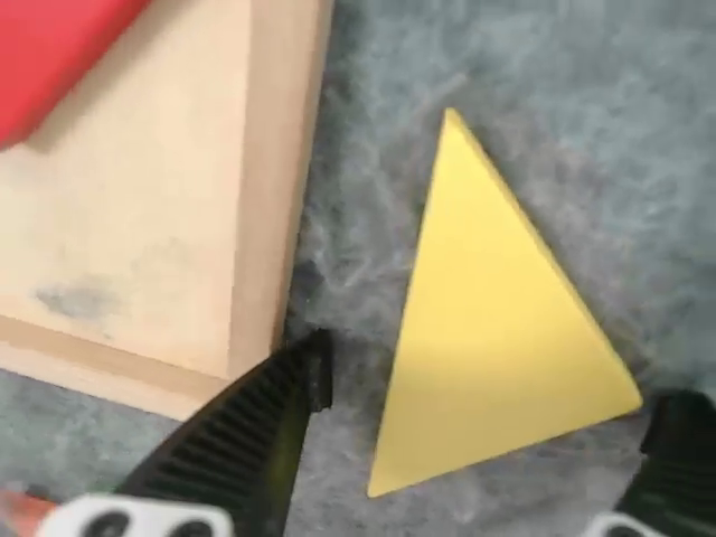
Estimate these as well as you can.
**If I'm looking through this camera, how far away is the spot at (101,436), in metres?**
Roughly 0.160 m.

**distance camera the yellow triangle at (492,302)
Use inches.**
Around 4.1 in.

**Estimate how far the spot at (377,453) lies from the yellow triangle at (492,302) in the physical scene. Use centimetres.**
roughly 5.7 cm

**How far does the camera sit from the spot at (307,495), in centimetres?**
16.0 cm, roughly.

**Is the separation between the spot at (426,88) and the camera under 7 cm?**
nope

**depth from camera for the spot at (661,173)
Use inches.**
Looks like 3.6 in.

